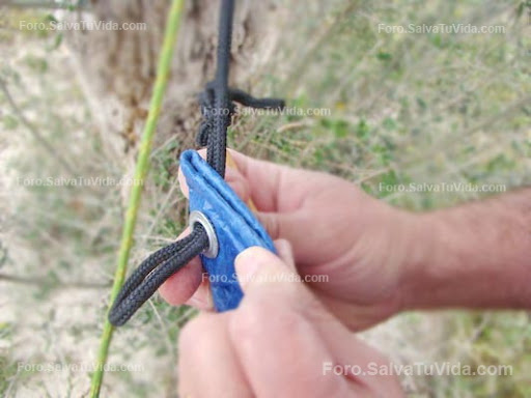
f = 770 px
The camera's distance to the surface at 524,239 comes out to 46.8 cm.
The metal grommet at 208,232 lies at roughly 32.1 cm from the camera.
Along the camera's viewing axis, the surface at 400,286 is 47.1 cm out.
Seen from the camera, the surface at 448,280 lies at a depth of 47.4 cm.
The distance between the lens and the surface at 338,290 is 44.6 cm.
